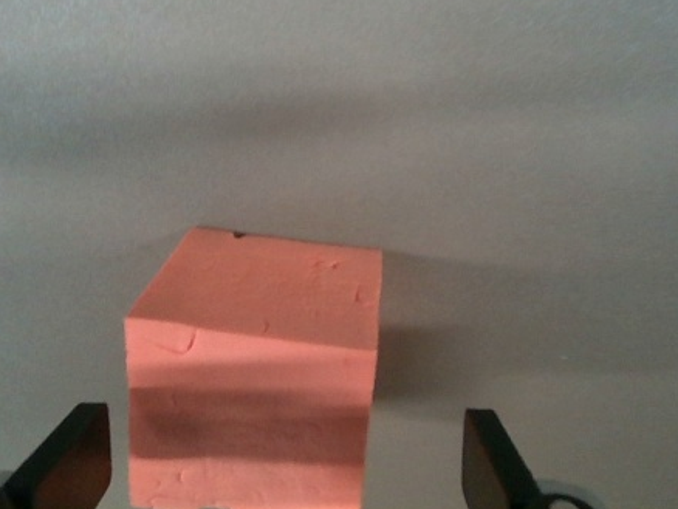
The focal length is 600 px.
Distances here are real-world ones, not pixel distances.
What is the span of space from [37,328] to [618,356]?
19.9 centimetres

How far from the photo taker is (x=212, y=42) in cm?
16.9

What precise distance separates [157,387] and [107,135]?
0.084 meters

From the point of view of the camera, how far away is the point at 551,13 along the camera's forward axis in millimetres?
158

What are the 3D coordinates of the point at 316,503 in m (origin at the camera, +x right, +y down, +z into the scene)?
(-0.006, 0.063, 0.155)

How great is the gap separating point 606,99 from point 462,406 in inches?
4.30

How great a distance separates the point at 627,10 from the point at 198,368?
144 millimetres

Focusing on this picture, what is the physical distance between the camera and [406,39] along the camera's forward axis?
6.46 inches

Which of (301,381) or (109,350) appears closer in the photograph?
(301,381)

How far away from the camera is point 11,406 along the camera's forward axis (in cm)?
22.8

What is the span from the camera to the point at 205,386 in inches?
5.67

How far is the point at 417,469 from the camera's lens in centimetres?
22.2

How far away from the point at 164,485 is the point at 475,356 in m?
0.104

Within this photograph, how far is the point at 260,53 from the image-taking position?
0.554ft

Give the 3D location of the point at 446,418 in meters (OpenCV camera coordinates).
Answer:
(0.037, 0.056, 0.212)

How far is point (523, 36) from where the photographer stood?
0.161 metres

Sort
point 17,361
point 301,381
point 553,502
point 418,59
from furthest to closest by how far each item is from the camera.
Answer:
point 17,361 → point 418,59 → point 301,381 → point 553,502

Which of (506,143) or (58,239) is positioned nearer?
(506,143)

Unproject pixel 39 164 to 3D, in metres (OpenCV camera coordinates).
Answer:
(-0.096, -0.029, 0.188)

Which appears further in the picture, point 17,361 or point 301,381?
point 17,361

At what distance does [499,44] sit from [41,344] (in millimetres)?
184

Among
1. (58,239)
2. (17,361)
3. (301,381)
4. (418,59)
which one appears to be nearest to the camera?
(301,381)

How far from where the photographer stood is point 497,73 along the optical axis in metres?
0.166
